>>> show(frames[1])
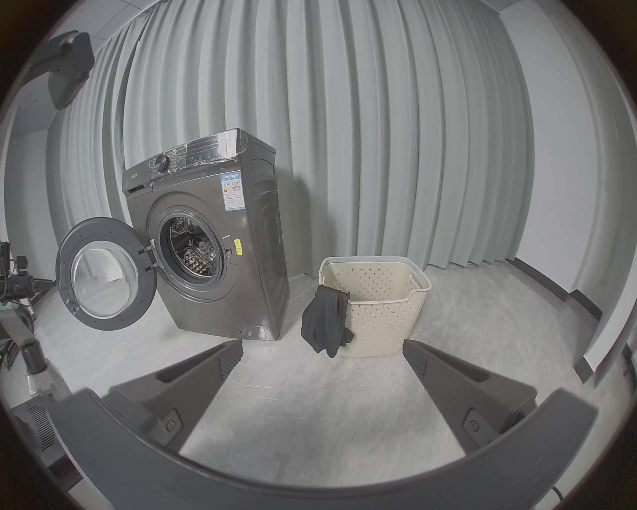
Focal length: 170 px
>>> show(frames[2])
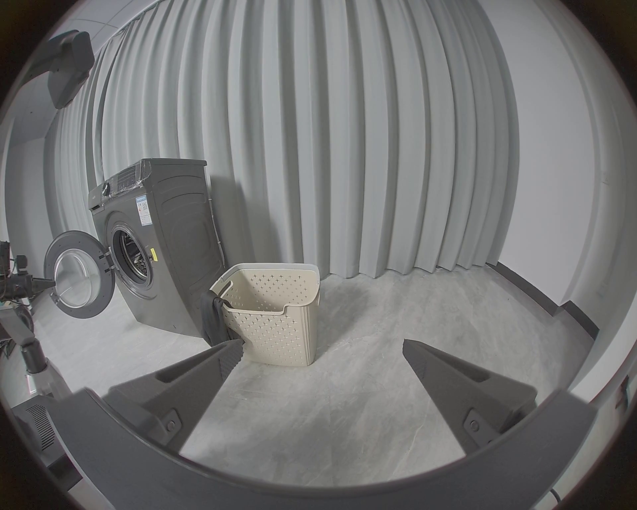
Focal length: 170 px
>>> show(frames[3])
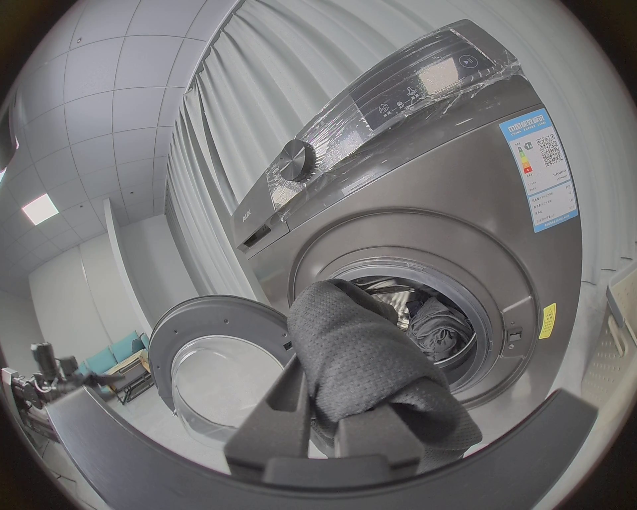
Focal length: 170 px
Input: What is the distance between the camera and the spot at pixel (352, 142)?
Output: 6.8 inches
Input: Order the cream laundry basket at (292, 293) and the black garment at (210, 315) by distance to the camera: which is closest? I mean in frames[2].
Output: the black garment
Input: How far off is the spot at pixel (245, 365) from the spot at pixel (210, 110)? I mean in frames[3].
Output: 74.6 inches
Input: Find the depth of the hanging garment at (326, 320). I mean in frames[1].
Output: 19.6 inches
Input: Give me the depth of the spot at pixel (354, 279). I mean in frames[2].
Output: 48.1 inches
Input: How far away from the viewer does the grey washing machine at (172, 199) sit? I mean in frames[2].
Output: 21.7 inches
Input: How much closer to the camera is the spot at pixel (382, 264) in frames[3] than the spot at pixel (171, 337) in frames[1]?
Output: 18.9 inches
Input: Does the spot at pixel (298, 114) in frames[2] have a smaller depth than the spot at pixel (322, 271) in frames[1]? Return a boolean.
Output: false
